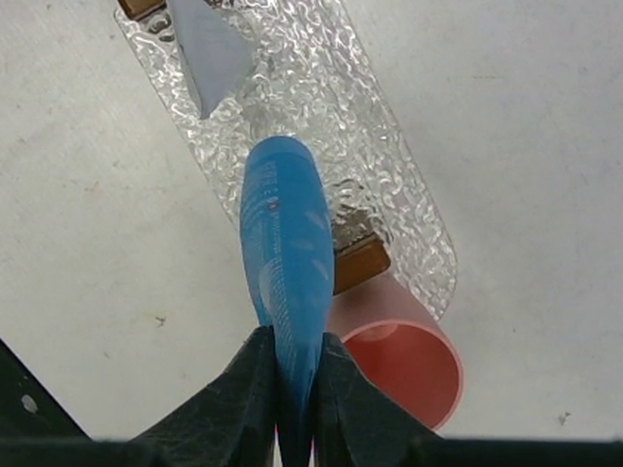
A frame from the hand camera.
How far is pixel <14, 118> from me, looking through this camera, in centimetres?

37.0 centimetres

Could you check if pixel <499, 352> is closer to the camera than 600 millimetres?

Yes

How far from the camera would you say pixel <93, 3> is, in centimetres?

35.3 centimetres

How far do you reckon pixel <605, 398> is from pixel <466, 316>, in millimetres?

135 millimetres

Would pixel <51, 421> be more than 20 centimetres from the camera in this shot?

Yes

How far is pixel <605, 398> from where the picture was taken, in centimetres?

44.1 centimetres

